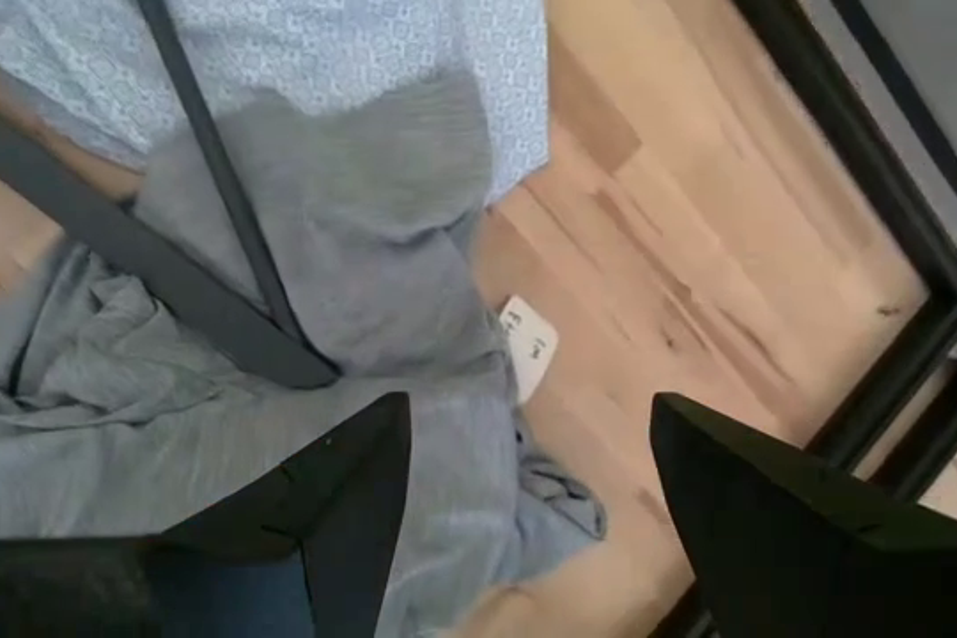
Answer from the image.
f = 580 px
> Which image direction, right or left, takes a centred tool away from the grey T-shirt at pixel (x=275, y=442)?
right
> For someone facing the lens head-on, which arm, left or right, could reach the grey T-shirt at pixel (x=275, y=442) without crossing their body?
right
